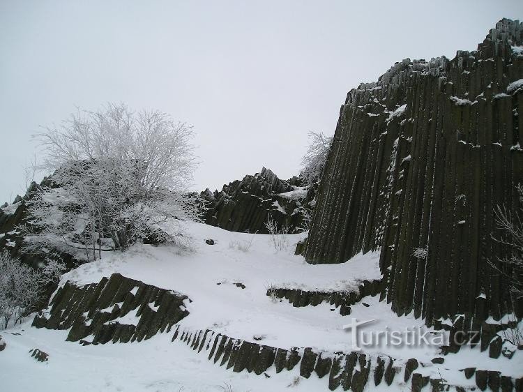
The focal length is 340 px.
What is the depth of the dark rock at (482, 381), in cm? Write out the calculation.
Opposite edges: (482, 370), (482, 391)
Real span ≈ 35.9 cm
Span in pixels = 391 − 370 = 21 px
Distance = focal length × real span ÷ span in pixels = 340 × 35.9 ÷ 21 = 581.2 cm
